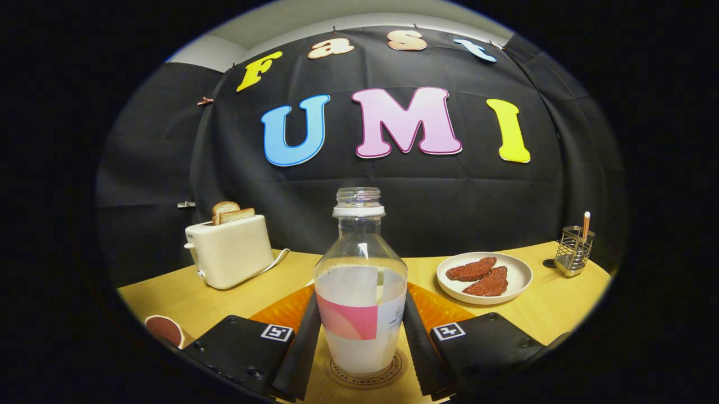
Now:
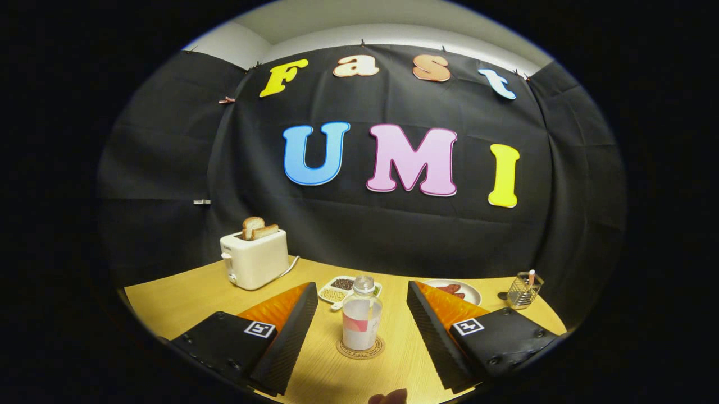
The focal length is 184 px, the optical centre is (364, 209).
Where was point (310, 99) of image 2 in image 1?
[287, 82]
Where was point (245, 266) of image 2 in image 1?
[212, 258]
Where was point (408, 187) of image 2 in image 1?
[405, 149]
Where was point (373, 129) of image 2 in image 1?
[355, 95]
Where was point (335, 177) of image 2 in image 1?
[320, 150]
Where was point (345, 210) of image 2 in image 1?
[335, 186]
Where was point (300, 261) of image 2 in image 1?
[289, 254]
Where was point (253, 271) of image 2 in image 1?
[222, 264]
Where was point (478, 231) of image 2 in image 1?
[497, 193]
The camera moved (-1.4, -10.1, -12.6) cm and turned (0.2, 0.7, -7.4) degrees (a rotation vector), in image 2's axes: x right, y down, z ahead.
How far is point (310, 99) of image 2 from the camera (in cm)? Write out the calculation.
Same point in image 1: (287, 82)
Lens distortion: too large to triangulate
Depth by eye ≈ 71.5 cm
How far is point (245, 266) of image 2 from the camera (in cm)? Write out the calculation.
Same point in image 1: (212, 258)
Lens distortion: too large to triangulate
Depth by eye ≈ 39.2 cm
